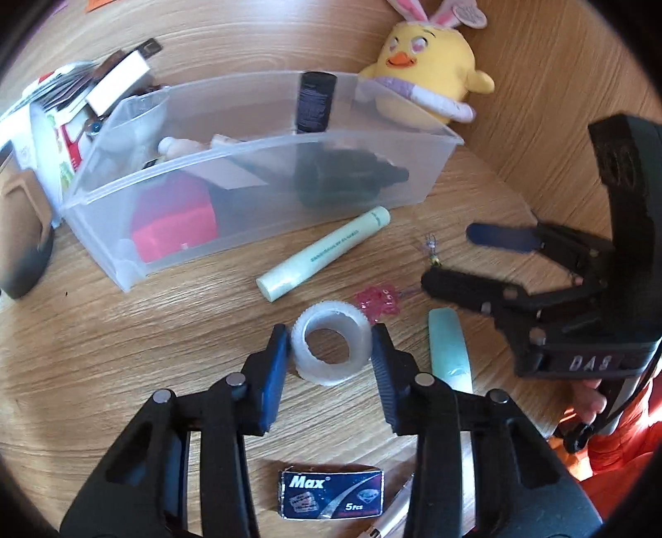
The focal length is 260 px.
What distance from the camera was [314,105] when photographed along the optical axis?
5.84 inches

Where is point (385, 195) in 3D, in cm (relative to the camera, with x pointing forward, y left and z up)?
(18.5, -4.2, 5.5)

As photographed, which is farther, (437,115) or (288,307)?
(437,115)

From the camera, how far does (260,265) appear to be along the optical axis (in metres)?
0.156

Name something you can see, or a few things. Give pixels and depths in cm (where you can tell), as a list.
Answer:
- tape roll (326, 345): 13.4 cm
- dark bottle (351, 176): 15.1 cm
- clear bin (264, 157)
- wooden counter (124, 331): 11.2 cm

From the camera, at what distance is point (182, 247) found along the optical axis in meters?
0.134

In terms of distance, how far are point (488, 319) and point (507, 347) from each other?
27mm

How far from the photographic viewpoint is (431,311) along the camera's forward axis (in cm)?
14.7

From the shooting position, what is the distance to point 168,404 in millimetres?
59

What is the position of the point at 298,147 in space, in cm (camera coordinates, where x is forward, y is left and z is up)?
(11.3, 1.6, 5.8)

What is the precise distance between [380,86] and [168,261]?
0.817 feet

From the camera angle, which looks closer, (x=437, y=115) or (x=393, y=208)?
(x=393, y=208)

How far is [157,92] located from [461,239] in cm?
30.9

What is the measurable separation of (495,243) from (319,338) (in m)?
0.145

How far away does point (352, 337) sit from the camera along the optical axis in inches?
4.91

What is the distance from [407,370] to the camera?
8.2cm

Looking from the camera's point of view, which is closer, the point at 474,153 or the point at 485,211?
the point at 485,211

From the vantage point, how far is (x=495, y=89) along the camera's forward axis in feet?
0.799
